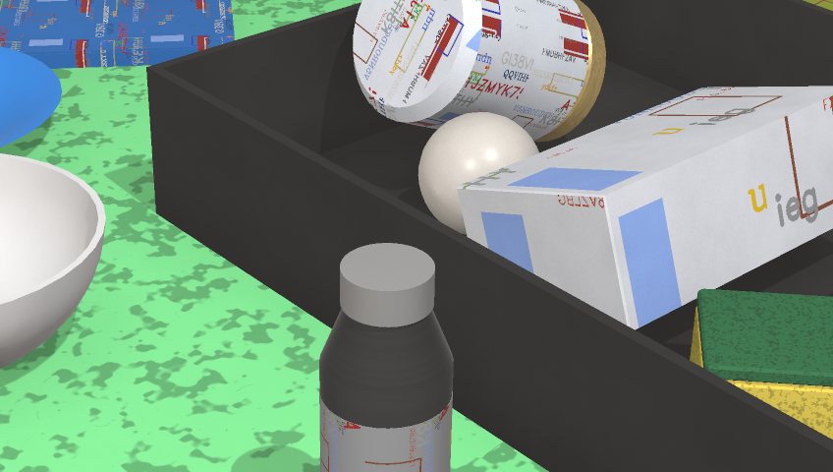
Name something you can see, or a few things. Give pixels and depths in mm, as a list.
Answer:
- box [665, 199]: 658 mm

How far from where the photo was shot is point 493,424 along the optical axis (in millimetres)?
642

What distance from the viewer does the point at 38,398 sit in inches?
26.00

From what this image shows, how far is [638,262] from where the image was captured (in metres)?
0.651

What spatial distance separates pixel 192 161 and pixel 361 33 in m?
0.104

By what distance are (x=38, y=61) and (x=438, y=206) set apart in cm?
26.6

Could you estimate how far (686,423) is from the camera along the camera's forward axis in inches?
22.03

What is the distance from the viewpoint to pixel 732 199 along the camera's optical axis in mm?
683

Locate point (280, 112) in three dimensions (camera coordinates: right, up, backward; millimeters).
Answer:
(-66, 60, -815)

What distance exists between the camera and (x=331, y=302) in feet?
2.303

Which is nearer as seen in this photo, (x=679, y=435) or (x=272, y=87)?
(x=679, y=435)

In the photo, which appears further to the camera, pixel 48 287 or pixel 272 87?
pixel 272 87

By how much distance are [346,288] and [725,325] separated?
0.607 ft

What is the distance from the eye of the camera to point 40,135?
2.837ft

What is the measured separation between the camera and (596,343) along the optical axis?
0.581 meters

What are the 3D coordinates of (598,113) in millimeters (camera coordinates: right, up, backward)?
(97, 65, -892)

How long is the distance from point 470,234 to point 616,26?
276mm

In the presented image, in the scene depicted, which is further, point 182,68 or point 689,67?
point 689,67
